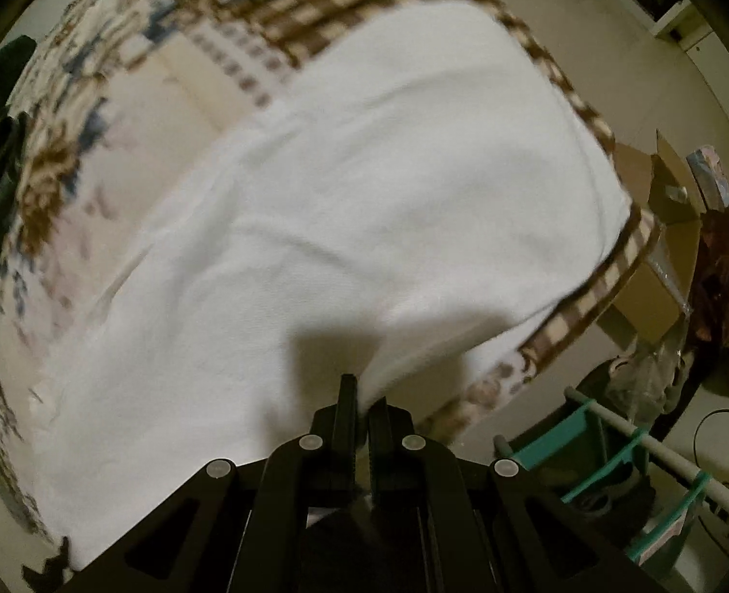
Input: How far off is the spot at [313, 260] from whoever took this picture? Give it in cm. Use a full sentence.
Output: The estimated depth of the spot at [313, 260] from the camera is 13.3 centimeters.
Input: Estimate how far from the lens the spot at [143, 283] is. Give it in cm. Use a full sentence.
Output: The z-distance from the camera to the spot at [143, 283] is 14.1 centimeters.
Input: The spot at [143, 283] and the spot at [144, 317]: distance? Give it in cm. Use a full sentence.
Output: The distance separating the spot at [143, 283] and the spot at [144, 317] is roughly 2.0 centimeters.
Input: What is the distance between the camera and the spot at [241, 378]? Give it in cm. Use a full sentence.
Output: In this image, the depth of the spot at [241, 378] is roughly 14.2 centimeters.
